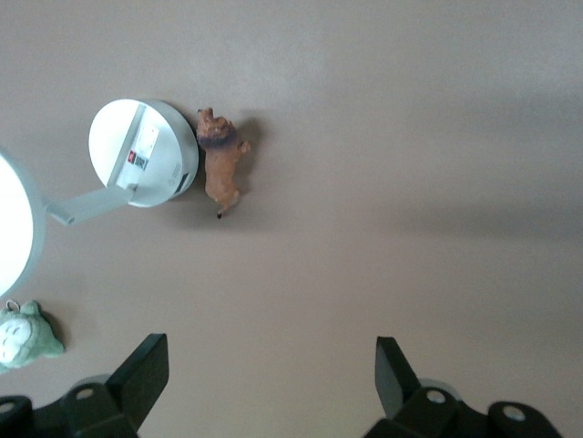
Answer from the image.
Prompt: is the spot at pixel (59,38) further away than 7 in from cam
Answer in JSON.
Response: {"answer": true}

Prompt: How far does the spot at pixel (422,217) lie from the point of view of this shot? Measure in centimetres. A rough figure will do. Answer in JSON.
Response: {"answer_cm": 37}

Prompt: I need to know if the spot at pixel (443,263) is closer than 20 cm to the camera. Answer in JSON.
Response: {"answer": false}

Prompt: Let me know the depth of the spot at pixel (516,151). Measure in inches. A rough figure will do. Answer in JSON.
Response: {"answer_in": 13}

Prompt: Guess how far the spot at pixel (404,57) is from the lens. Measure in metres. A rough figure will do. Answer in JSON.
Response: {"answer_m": 0.32}

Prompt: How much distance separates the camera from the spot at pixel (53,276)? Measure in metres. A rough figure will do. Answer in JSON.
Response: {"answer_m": 0.53}

